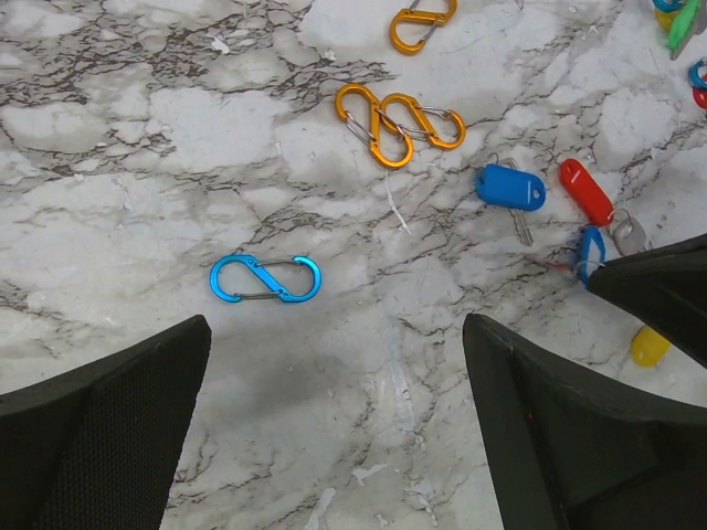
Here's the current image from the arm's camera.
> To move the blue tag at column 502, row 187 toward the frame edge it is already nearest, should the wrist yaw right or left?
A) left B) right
A
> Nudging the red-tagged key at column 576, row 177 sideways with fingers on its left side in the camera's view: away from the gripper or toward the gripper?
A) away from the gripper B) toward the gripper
A
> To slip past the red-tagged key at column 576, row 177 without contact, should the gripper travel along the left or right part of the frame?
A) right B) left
B
